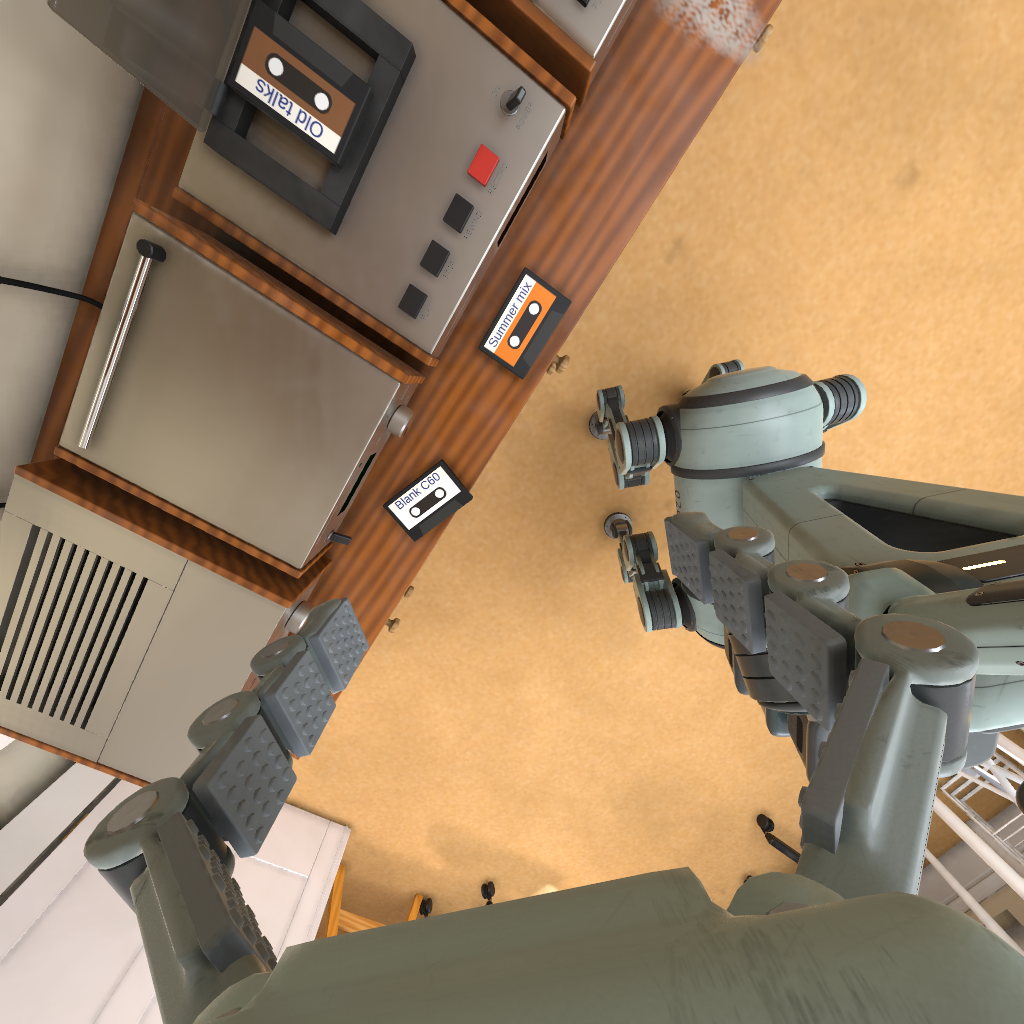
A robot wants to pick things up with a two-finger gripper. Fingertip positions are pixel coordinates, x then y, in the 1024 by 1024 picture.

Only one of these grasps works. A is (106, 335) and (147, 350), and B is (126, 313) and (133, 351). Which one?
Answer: A

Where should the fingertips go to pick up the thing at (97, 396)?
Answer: [[105, 343], [139, 362]]

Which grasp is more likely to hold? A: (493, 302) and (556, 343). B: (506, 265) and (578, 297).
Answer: A

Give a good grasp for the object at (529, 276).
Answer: [[491, 302], [555, 348]]

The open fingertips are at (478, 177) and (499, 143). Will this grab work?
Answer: No

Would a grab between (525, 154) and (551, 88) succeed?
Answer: No

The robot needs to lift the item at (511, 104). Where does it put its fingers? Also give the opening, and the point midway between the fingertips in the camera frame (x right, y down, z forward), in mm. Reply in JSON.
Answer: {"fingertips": [[492, 72], [536, 136]], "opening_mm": 60, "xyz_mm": [2, -360, 356]}

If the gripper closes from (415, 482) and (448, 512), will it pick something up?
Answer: No

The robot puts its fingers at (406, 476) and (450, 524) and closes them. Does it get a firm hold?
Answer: Yes

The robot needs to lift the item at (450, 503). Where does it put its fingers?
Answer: [[405, 475], [449, 526]]

